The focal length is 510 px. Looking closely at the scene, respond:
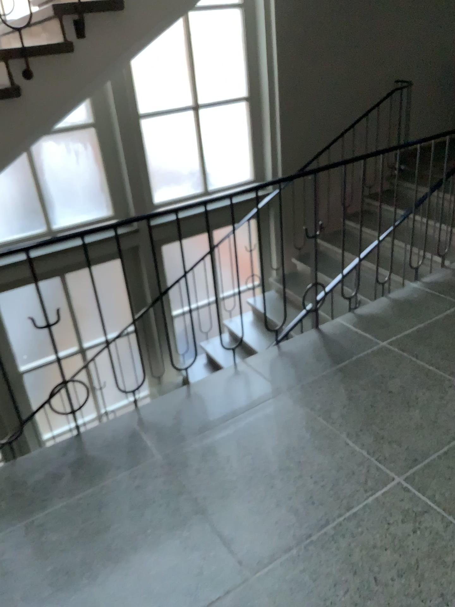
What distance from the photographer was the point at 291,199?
2625 millimetres

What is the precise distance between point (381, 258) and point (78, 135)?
9.55 feet

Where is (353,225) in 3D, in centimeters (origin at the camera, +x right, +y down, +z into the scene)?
(72, -40, 288)

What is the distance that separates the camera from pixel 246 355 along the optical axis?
2.74 m

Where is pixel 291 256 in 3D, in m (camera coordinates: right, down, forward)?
(0.35, -0.22, 2.73)

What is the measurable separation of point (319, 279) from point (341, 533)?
1467mm

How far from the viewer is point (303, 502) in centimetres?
186

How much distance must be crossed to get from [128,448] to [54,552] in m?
0.52

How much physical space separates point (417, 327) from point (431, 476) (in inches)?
44.4

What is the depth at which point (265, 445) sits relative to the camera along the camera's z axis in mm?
2143

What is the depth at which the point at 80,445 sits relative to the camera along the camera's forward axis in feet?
7.41

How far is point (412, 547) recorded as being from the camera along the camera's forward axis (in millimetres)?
1659

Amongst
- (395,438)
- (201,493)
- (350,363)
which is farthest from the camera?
(350,363)

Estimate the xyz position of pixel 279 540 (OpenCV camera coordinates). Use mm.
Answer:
(180, 825, 1728)

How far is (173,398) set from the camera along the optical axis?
250 centimetres

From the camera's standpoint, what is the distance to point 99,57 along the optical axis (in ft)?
8.40

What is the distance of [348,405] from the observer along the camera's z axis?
2.33 meters

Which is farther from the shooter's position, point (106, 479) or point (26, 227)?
point (26, 227)

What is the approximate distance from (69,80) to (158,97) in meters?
2.35

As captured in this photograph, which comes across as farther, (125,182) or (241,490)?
(125,182)

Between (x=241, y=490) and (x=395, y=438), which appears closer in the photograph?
(x=241, y=490)

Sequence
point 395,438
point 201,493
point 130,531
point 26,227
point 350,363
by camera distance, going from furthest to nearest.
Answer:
1. point 26,227
2. point 350,363
3. point 395,438
4. point 201,493
5. point 130,531

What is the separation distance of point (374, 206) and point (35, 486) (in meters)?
2.25
